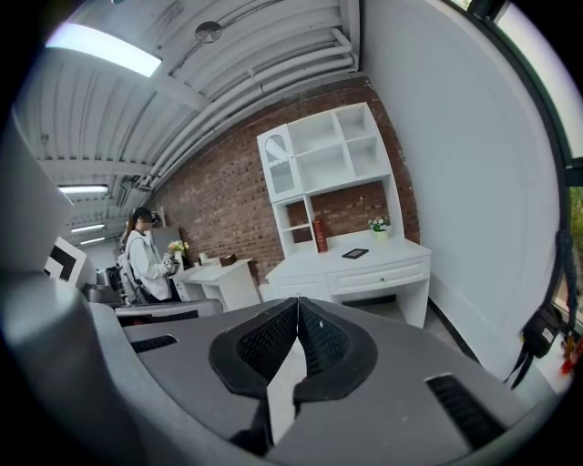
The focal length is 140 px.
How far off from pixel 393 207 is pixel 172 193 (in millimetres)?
3439

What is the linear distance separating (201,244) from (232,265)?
96.1 cm

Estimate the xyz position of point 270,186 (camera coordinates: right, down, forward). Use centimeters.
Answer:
(-22.8, -39.8, 113.1)

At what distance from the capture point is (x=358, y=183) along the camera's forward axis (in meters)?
1.067

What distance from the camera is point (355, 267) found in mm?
707

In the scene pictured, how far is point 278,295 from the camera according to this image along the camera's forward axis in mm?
868

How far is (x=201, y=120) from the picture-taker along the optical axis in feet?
3.876

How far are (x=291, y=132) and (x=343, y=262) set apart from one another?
3.844ft

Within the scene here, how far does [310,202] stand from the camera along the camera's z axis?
1.238m

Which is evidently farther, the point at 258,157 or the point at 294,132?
the point at 258,157

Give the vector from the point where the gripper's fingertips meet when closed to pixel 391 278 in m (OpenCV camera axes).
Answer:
(0.521, 0.195, 0.538)

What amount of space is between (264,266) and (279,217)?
773mm

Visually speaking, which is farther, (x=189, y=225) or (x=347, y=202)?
(x=189, y=225)

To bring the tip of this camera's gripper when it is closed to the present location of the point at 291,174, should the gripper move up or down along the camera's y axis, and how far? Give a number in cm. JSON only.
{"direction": "up", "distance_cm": 53.2}

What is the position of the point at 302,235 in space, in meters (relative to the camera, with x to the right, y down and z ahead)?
(0.064, 0.028, 1.419)

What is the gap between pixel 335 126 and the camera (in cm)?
93.2

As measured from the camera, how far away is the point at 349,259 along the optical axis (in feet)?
2.705

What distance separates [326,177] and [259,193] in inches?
30.66

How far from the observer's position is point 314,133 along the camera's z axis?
3.760ft

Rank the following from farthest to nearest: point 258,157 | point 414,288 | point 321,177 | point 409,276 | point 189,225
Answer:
point 189,225 → point 258,157 → point 321,177 → point 414,288 → point 409,276

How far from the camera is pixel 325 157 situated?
3.751ft

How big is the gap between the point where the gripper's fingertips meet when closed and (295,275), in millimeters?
728

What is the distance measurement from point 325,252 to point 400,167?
110.0cm

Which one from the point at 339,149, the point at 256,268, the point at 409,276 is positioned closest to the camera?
the point at 409,276

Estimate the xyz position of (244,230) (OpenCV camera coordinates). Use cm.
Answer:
(-65.6, -2.3, 166.5)

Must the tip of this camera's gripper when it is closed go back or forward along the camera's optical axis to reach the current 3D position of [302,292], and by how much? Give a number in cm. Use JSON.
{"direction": "forward", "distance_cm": 70.3}

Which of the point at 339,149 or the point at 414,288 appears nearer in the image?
the point at 414,288
